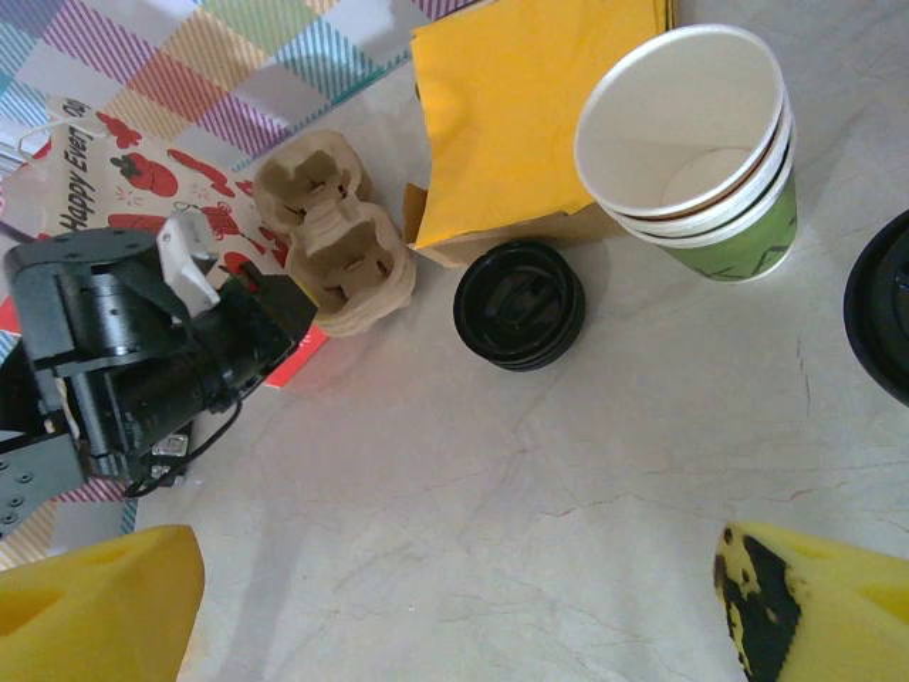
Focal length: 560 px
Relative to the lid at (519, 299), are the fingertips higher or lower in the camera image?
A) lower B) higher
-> A)
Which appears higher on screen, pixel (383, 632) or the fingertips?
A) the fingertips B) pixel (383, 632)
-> A)
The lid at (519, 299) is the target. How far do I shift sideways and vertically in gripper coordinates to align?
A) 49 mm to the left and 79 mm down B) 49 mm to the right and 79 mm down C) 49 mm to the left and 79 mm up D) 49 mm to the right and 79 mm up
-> B)
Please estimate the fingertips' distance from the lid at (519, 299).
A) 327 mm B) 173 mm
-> A)
